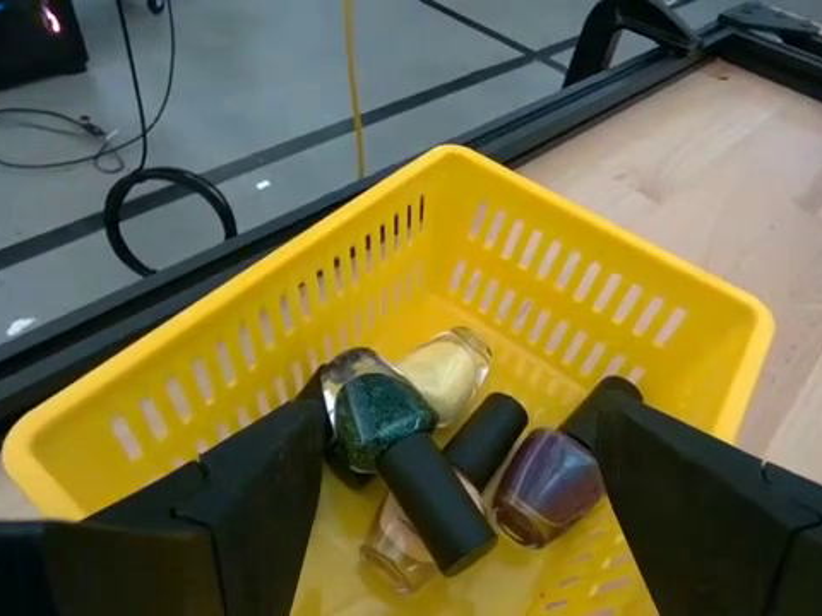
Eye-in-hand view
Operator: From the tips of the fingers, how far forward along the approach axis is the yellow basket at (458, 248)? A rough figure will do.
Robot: Still 10 cm.
